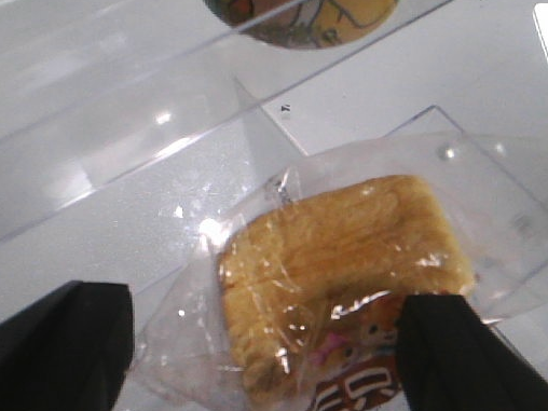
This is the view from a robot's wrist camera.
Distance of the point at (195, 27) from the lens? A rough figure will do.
0.42 meters.
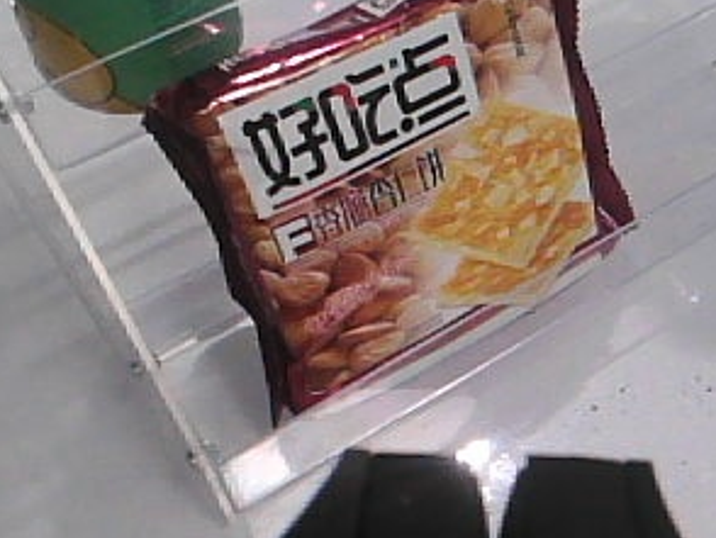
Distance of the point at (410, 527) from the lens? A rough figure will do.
0.10 meters.
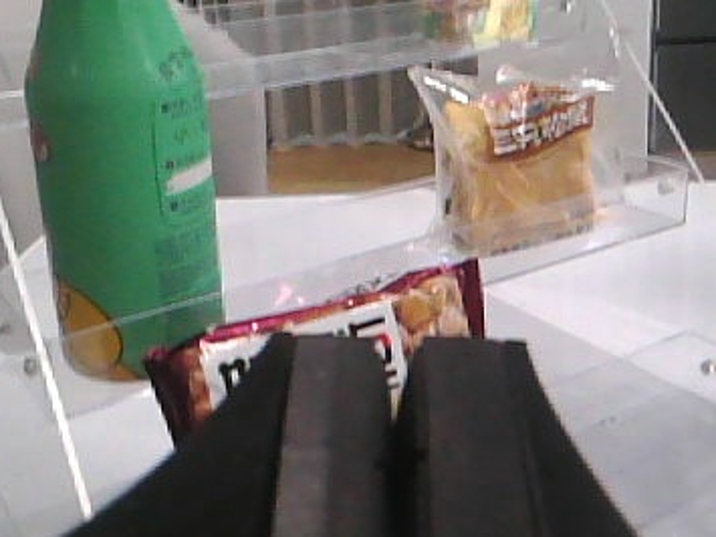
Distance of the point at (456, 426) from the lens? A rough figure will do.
0.10 meters.
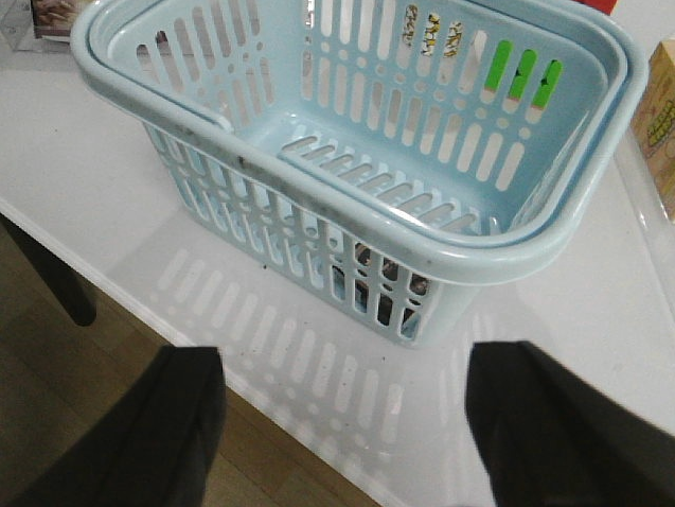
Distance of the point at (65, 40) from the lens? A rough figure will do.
0.58 meters.
